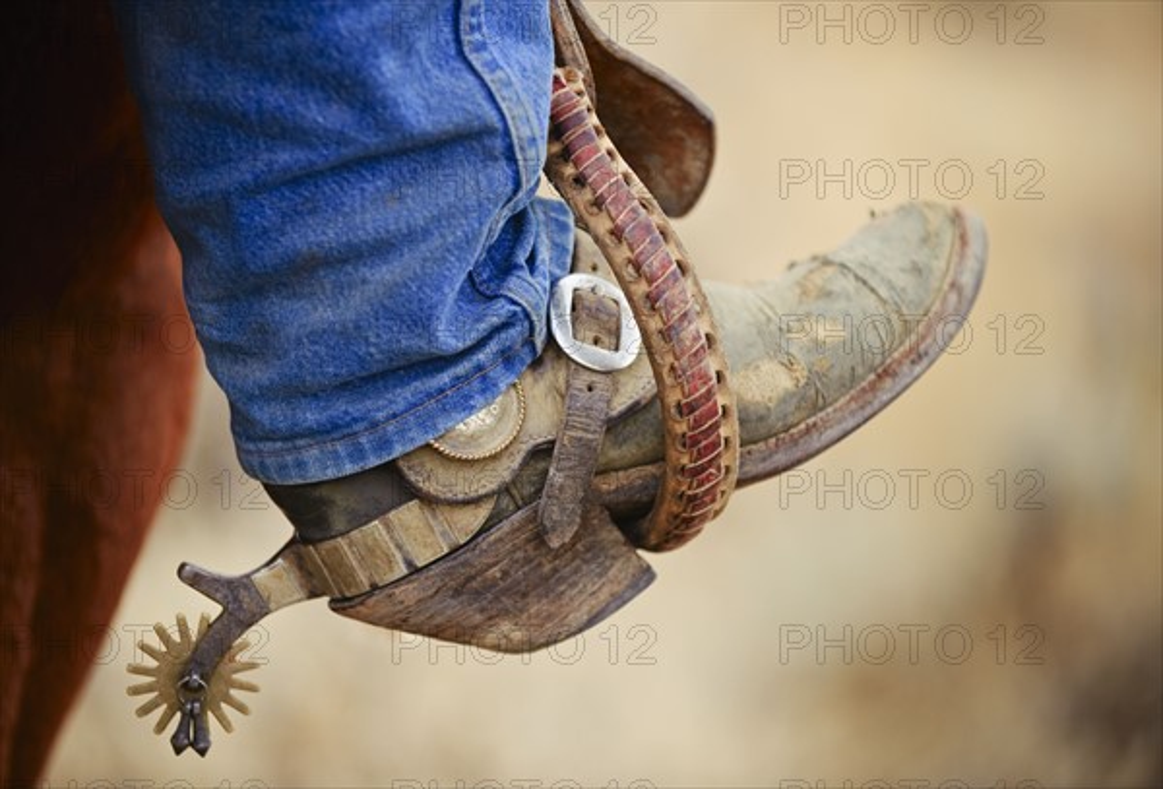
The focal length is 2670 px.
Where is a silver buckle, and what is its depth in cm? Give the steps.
Location: (582, 347)
Opposite edges: (559, 280), (625, 367)
Apparent span = √((625 - 559)² + (367 - 280)²) = 109 px
Real span ≈ 4.5 cm
Distance = focal length · real span / apparent span = 2670 · 4.5 / 109 = 110.2 cm
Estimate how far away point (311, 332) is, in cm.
103.1
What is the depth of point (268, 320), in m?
1.031
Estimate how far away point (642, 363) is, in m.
1.123
